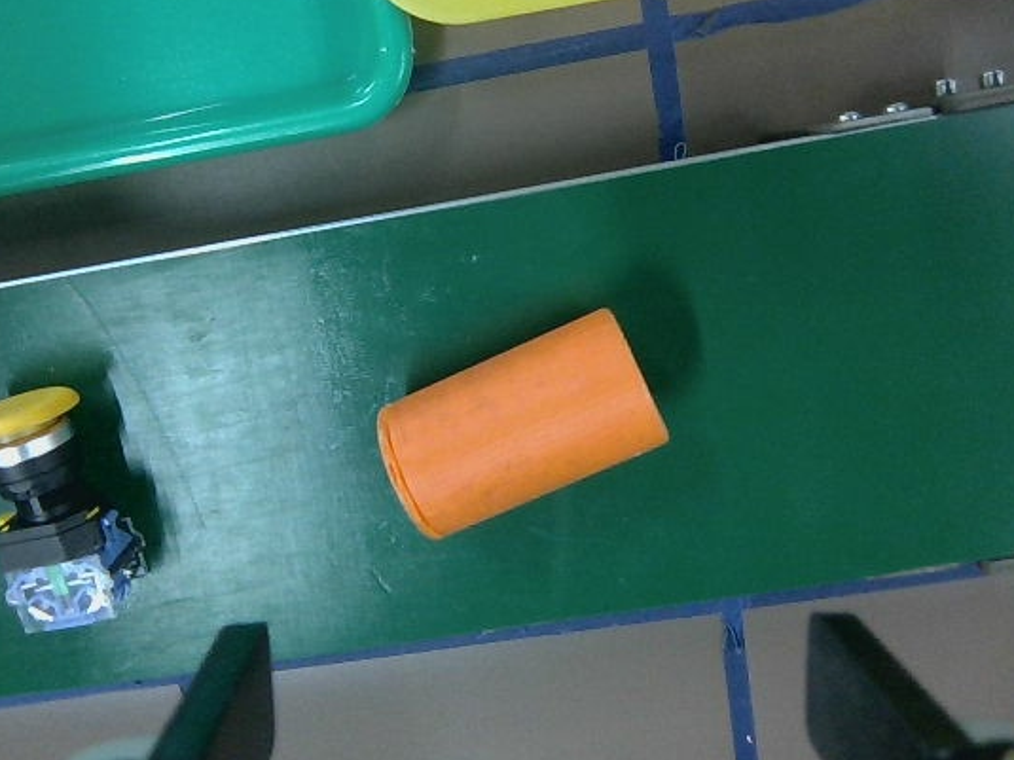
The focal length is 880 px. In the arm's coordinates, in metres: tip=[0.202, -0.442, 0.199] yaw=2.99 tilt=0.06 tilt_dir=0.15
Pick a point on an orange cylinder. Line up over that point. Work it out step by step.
Orange cylinder: pixel (543, 416)
Spot straight below the gripper: (527, 464)
Gap right in the image ≈ 0.005 m
Gap up in the image ≈ 0.015 m
Image right, in the arm's axes = (cos(yaw), sin(yaw)) = (cos(2.99), sin(2.99)) = (-0.989, 0.151)
Image up, in the arm's axes = (-sin(yaw), cos(yaw)) = (-0.151, -0.989)
Move = gap right · image right + gap up · image up = 0.005 · (-0.989, 0.151) + 0.015 · (-0.151, -0.989) = (-0.007, -0.014) m
Target = tip + move = (0.202, -0.442) + (-0.007, -0.014) = (0.195, -0.456) m
Distance to move = √((-0.007)² + (-0.014)²) = 0.016 m
Lined up already (within 0.02 m)? 0.016 < 0.02, so yes
